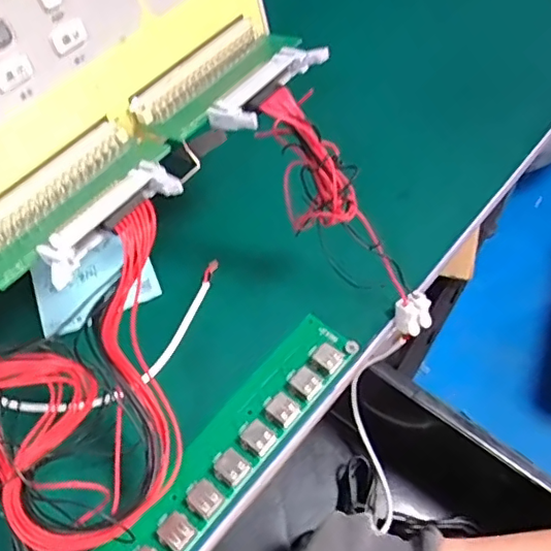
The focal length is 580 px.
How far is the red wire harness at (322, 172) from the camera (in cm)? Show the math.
Opposite edges: (235, 85), (430, 327)
True size ~ 17.0 cm
Size in pixels = sqrt((430 - 235)**2 + (327 - 85)**2) = 311 px
Depth = focal length * true size / size in pixels = 580 * 17.0 / 311 = 31.7 cm
